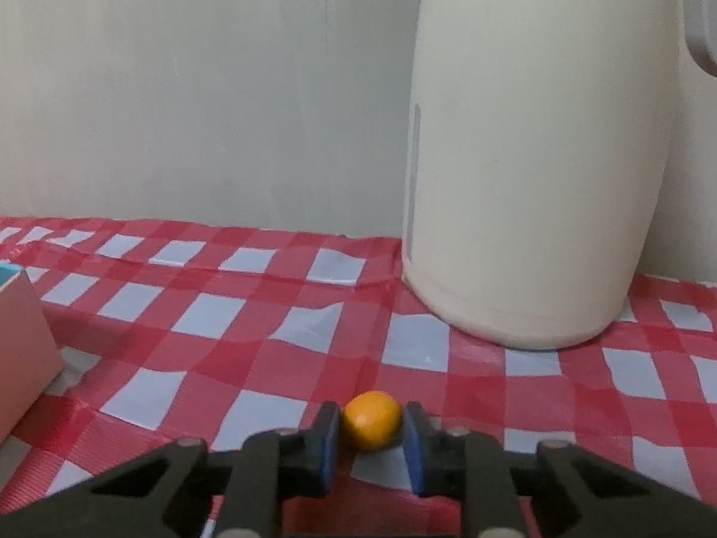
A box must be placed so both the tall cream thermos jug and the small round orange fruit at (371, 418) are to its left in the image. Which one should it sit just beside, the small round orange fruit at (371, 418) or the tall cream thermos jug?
the tall cream thermos jug
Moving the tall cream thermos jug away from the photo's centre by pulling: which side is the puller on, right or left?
right
